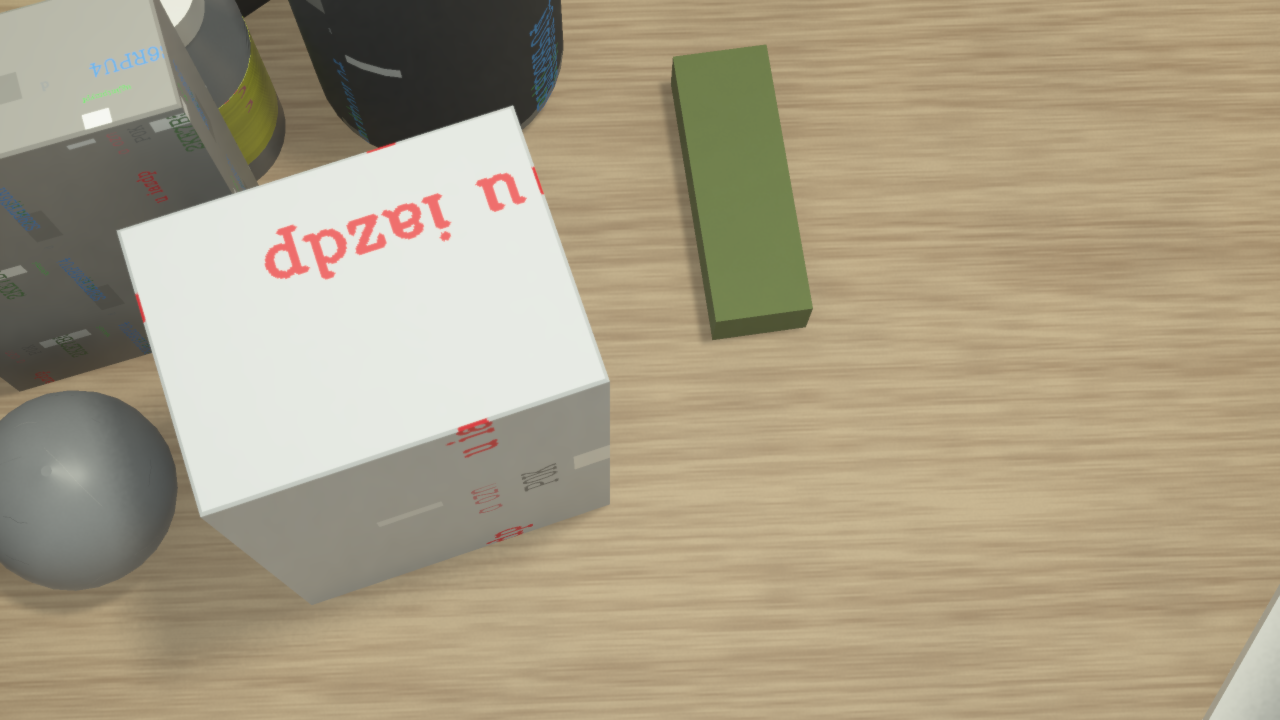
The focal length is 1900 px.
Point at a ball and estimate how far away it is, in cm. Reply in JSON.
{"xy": [82, 490], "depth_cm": 51.3}
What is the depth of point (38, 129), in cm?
41.9
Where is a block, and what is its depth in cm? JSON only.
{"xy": [740, 192], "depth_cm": 57.2}
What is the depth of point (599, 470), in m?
0.512
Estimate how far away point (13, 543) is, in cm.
51.6
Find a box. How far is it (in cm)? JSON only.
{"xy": [378, 359], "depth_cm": 41.6}
